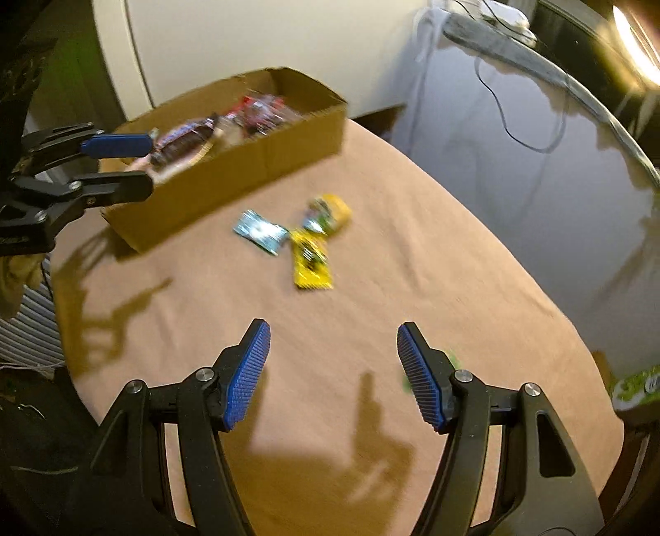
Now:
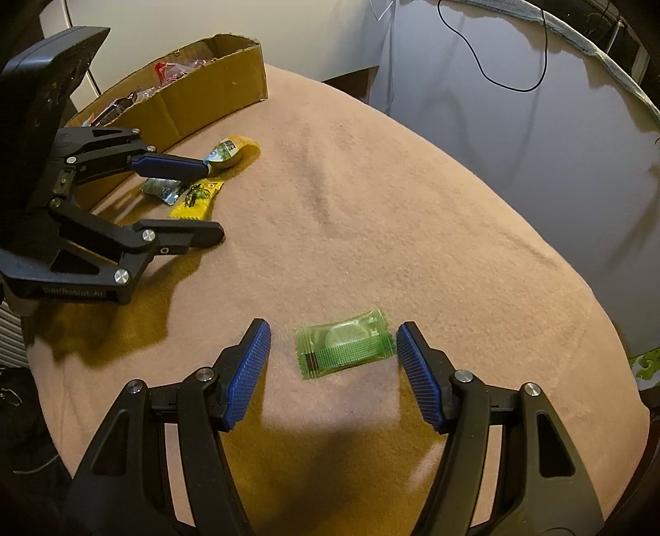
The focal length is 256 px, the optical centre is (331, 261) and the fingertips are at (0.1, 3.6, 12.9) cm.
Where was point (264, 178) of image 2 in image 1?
[361, 241]
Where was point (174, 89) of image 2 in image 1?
[274, 137]
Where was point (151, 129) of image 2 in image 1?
[244, 170]
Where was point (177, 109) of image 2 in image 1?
[272, 155]
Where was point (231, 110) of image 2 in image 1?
[312, 159]
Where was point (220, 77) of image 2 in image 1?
[312, 130]
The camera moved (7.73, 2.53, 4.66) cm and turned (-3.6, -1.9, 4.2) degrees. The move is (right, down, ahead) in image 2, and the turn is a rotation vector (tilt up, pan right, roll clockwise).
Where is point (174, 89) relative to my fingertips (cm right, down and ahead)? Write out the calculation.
Match in image 1: (274, 137)
Lens distortion: too large to triangulate
Depth ≈ 14.1 cm
Right of the camera ≈ -12.7 cm
Down from the camera ≈ -13.9 cm
From the fingertips = (right, down, depth) - fingertips = (-12.7, -13.9, 14.1) - (0.1, 3.6, 12.9) = (-12.8, -17.5, 1.2) cm
Between the fingers? no
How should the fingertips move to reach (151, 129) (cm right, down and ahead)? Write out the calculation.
Match in image 1: (244, 170)
Lens distortion: too large to triangulate
Depth ≈ 15.5 cm
Right of the camera ≈ -15.3 cm
Down from the camera ≈ -11.2 cm
From the fingertips = (right, down, depth) - fingertips = (-15.3, -11.2, 15.5) - (0.1, 3.6, 12.9) = (-15.4, -14.8, 2.6) cm
Between the fingers? no
